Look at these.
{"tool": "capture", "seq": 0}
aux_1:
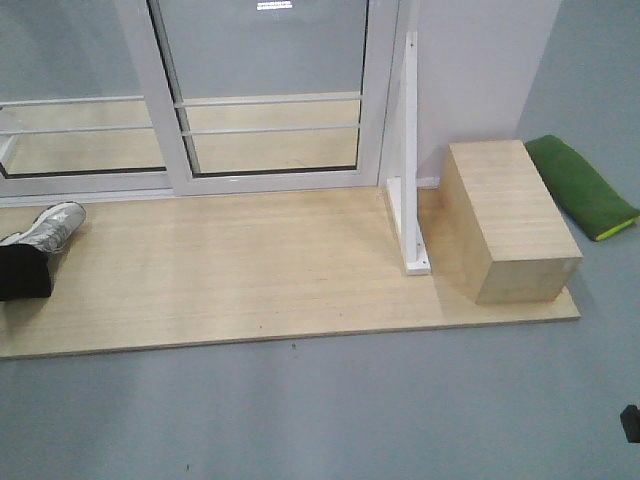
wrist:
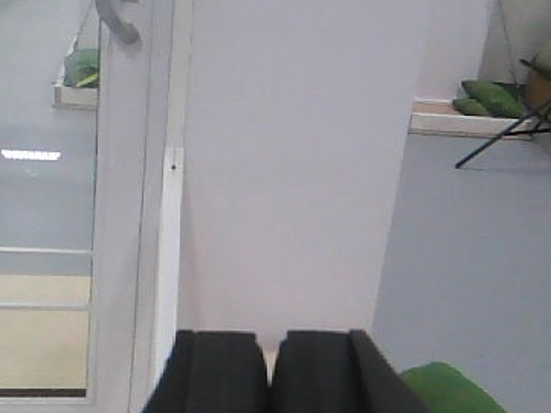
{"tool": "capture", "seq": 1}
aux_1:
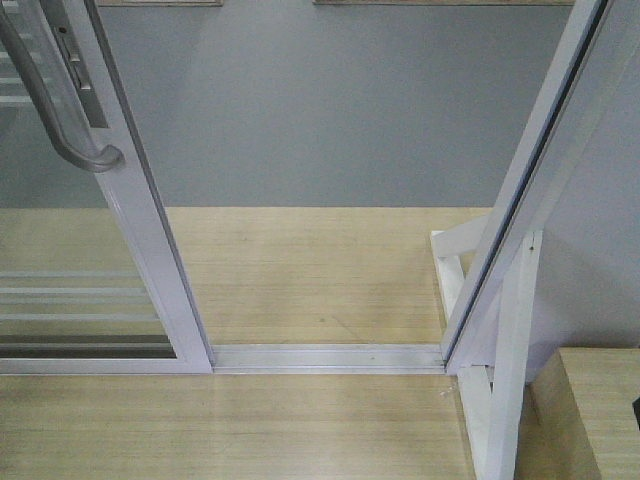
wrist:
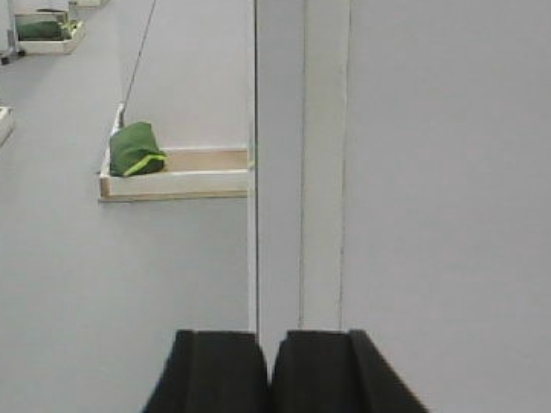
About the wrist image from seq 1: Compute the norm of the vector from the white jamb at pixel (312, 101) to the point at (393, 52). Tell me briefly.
It comes to 6 centimetres.
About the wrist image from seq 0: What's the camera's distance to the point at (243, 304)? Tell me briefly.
137 centimetres, roughly.
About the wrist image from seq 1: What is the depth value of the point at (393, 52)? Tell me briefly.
Depth: 49 centimetres.
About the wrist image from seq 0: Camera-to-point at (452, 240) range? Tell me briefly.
Maybe 257 centimetres.
